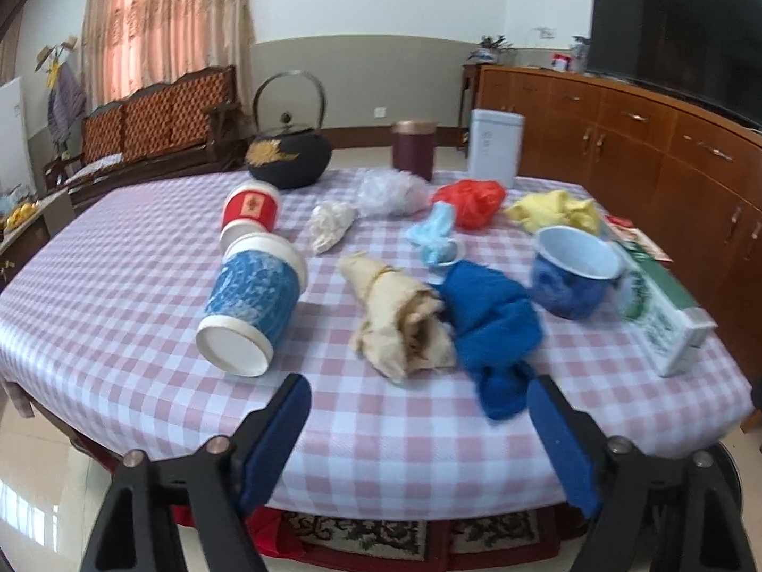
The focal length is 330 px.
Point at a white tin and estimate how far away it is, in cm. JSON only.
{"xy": [494, 147], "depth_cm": 47.0}
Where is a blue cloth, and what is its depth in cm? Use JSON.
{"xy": [491, 326], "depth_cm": 18.6}
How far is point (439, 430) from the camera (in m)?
0.174
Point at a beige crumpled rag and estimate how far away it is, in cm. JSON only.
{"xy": [399, 320], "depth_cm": 19.1}
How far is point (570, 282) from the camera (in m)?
0.232
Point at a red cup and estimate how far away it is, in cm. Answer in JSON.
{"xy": [251, 210], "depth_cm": 28.6}
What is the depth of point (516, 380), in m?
0.189
